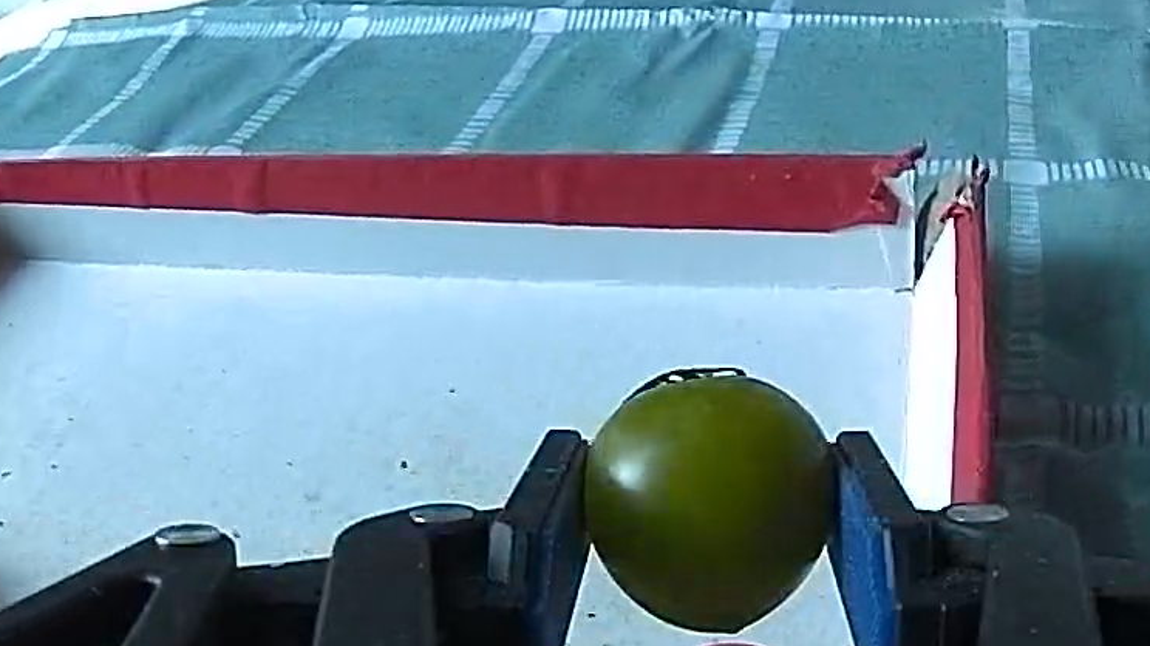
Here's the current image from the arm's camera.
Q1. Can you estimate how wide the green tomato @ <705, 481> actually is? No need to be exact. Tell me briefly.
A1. Somewhere near 1 inch.

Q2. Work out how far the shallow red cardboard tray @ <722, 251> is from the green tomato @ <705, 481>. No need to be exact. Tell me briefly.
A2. Roughly 6 inches in a straight line.

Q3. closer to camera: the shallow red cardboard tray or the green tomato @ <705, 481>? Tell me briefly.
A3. It looks like the green tomato is nearer.

